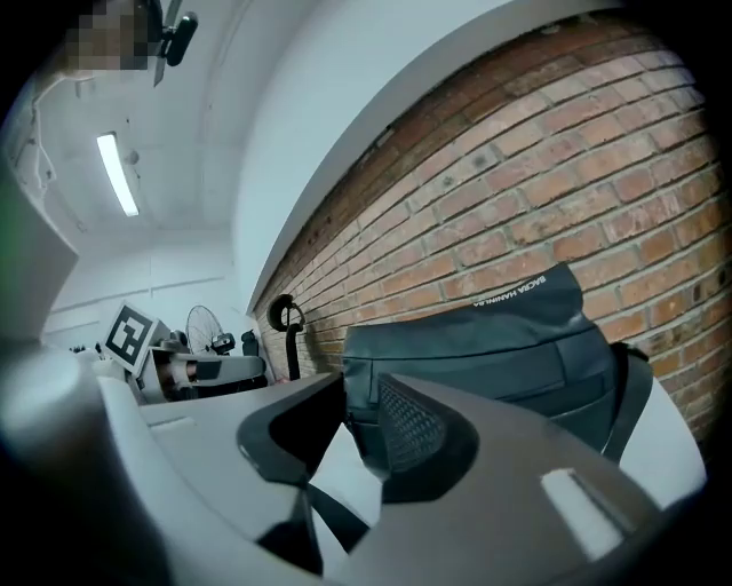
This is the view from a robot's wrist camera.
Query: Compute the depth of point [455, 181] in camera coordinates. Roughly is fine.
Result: 33 cm.
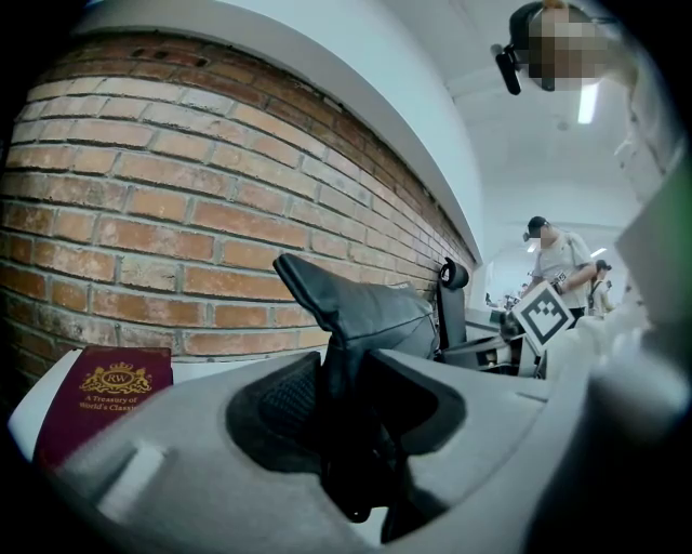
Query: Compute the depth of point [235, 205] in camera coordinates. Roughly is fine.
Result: 25 cm.
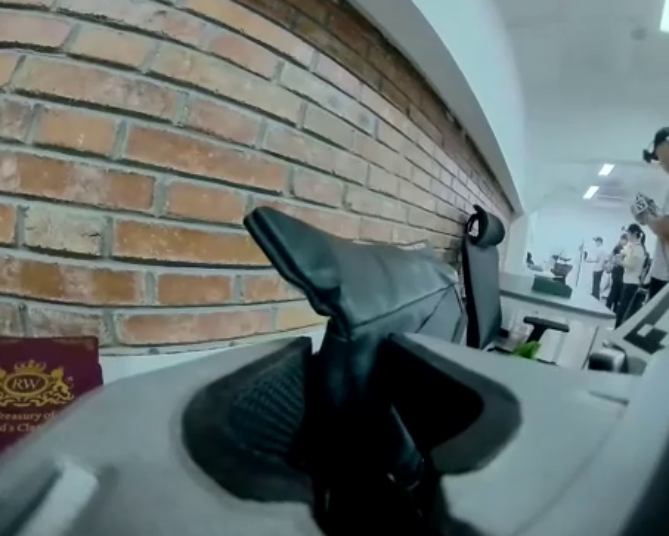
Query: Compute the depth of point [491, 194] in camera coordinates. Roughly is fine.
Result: 119 cm.
